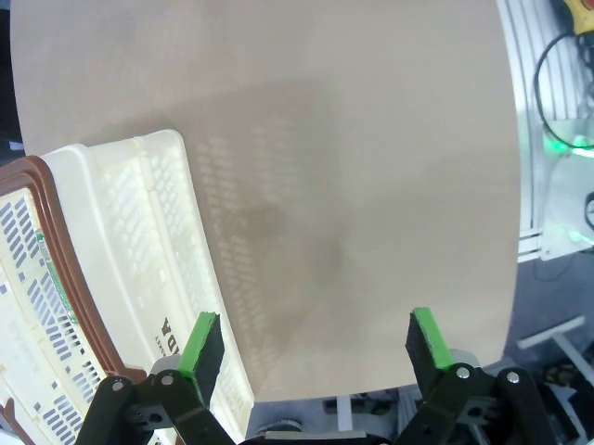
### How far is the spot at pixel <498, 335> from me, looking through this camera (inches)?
15.2

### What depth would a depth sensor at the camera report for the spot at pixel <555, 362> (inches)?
56.9

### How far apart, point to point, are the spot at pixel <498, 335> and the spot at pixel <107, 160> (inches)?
19.0

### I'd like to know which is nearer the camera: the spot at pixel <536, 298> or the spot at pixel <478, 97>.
spot at pixel <478, 97>

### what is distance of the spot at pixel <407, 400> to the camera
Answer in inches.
50.4

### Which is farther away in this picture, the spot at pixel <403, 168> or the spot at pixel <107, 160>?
spot at pixel <403, 168>

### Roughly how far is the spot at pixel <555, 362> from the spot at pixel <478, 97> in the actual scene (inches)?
78.4

